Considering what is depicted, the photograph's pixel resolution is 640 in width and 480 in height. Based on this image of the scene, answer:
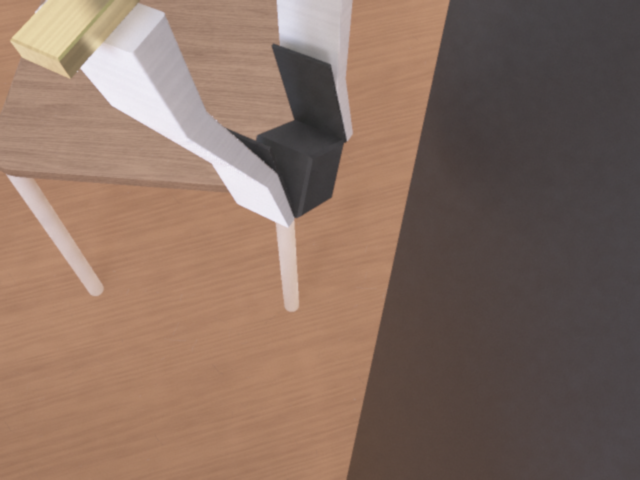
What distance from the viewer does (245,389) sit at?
130.8 cm

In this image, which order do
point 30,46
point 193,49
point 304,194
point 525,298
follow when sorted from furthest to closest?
point 193,49, point 304,194, point 525,298, point 30,46

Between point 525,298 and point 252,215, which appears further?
point 252,215

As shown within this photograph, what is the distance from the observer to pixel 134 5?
15.2 cm

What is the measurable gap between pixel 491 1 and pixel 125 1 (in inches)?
3.30

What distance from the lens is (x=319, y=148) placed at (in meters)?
0.253

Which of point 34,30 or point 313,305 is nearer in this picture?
point 34,30

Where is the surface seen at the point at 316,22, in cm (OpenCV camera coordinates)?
(-0.1, -6.9, 22.8)

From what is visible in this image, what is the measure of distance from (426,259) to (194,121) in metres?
0.133

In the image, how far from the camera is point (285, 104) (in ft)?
3.383

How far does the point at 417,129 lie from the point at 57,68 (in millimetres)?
1470

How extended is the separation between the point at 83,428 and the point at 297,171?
1.159 metres

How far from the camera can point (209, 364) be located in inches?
52.32

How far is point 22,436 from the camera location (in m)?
1.267

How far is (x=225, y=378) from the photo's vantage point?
1.317m

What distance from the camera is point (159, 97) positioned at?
6.37 inches

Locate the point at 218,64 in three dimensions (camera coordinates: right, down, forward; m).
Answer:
(-0.150, -0.259, 1.065)
